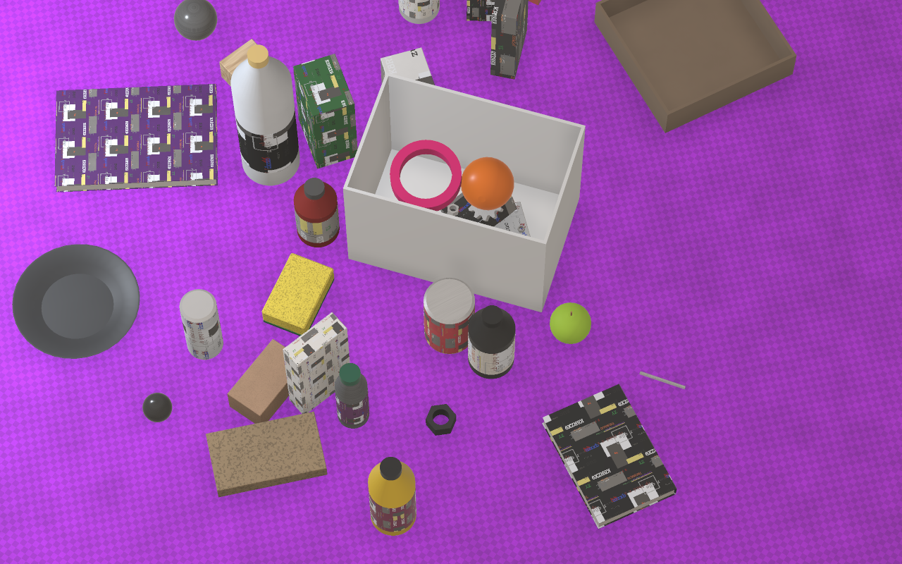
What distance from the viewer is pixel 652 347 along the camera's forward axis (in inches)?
159.11

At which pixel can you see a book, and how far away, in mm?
(136, 137), 4177 mm

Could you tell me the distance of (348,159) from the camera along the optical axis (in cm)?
418.2

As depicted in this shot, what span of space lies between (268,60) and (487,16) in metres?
0.489

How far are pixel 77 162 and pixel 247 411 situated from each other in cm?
49.5

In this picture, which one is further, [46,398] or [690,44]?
[690,44]

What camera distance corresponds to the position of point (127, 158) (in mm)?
4161

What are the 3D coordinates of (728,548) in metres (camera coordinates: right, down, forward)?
(0.392, 0.376, 3.902)

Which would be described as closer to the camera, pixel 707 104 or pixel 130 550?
pixel 130 550

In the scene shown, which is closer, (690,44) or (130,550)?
(130,550)

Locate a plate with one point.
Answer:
(75, 301)

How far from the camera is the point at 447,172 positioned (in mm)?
4168

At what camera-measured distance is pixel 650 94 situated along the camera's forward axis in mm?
4186

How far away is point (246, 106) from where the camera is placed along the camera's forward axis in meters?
3.958

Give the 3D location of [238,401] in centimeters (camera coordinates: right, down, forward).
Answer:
(-30.5, 17.1, 395.4)

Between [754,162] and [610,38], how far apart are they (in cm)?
29.7

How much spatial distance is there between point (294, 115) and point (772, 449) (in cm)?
84.9

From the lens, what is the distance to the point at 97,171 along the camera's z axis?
4.151 m

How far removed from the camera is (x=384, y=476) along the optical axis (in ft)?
12.358
